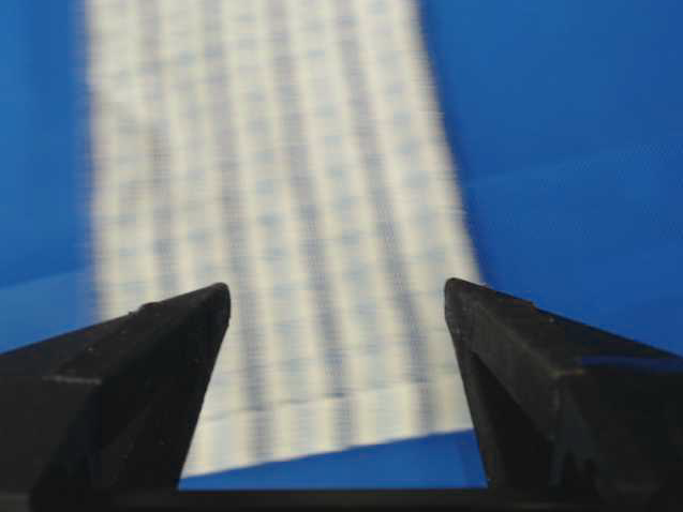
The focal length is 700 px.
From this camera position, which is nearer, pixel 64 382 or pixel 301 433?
pixel 64 382

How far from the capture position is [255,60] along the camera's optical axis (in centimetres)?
26.9

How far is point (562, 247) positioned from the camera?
0.760 feet

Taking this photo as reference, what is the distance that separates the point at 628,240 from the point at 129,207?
6.94 inches

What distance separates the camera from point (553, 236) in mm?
234

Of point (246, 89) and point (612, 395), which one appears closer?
point (612, 395)

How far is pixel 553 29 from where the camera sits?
260 mm

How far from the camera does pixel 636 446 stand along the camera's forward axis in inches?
2.90

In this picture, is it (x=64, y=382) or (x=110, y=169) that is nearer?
(x=64, y=382)

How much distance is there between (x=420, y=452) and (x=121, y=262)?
0.411ft

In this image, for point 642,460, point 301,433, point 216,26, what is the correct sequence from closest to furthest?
point 642,460, point 301,433, point 216,26

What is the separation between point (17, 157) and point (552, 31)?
0.694 feet

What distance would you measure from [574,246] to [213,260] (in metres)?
0.12

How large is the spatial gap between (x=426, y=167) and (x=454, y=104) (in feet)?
0.09

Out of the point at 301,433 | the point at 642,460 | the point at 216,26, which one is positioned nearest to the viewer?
the point at 642,460

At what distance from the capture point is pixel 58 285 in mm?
253

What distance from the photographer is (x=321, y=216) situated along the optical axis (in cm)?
24.7

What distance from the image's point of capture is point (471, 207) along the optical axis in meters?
0.24

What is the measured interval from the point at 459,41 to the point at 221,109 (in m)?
0.09

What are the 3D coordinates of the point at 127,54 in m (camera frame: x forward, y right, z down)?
(0.279, -0.086, -0.081)

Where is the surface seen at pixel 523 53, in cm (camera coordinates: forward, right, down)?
(25.8, 6.7, -7.5)

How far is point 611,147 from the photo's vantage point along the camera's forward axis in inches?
9.50

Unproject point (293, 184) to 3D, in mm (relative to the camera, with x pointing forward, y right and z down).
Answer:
(252, -17, -26)
